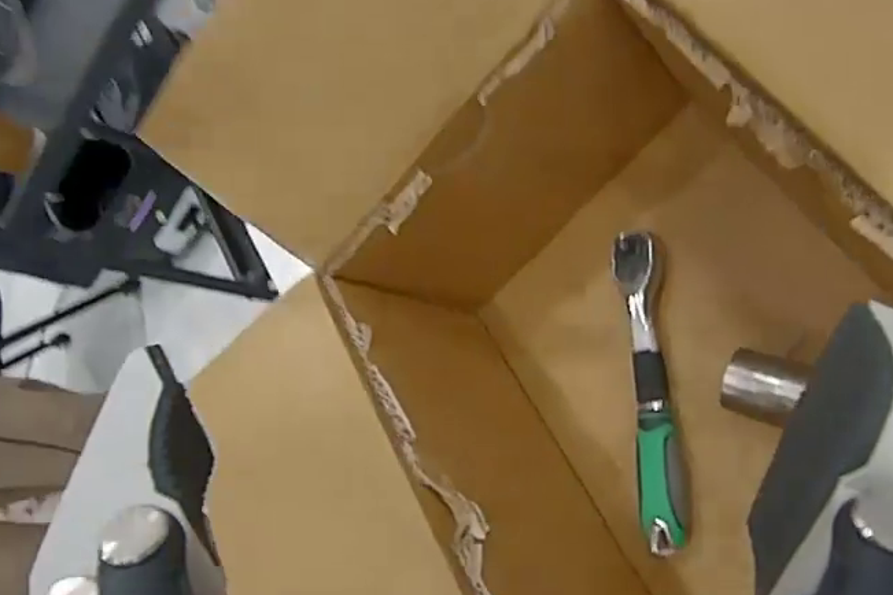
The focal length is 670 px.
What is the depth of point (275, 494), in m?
0.366
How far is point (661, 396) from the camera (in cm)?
40.6
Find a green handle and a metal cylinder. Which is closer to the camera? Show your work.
Green handle: at (660, 454), depth ≈ 39.3 cm
Metal cylinder: at (764, 388), depth ≈ 35.6 cm
Depths: 35.6 < 39.3
Closer to the camera: metal cylinder
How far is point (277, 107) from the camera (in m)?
0.349
